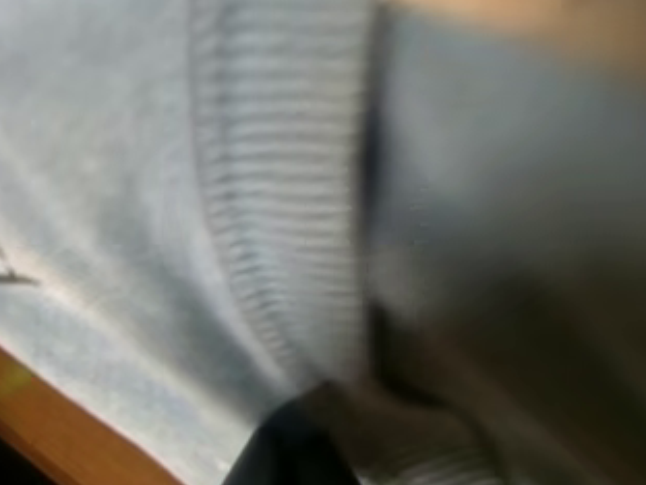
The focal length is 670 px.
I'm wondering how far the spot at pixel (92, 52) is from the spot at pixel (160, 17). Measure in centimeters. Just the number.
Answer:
1.1
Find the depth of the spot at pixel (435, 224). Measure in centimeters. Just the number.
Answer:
6.5
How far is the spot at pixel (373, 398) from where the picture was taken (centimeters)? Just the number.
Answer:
8.2
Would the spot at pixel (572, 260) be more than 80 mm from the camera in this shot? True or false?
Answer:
False
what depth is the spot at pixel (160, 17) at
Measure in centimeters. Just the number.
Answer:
6.3
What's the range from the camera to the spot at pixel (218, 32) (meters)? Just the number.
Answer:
0.061
